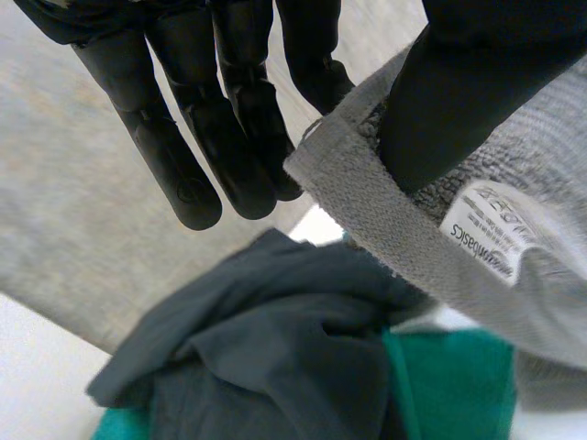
checking depth order, the point at (x=52, y=141) or the point at (x=233, y=370) nearer the camera? Answer: The point at (x=233, y=370).
distance from the point at (x=276, y=218) to the point at (x=17, y=88)? A rough figure will do. Answer: 0.45 m.
Estimate depth: the point at (x=276, y=218). A rough figure will do. Answer: 0.69 m.
Depth-wise, the point at (x=309, y=388) or the point at (x=261, y=407): which comes first? Answer: The point at (x=309, y=388).
Please determine how far apart the point at (x=14, y=311) and the point at (x=233, y=370) are. A rough figure will do. Answer: 0.49 m.
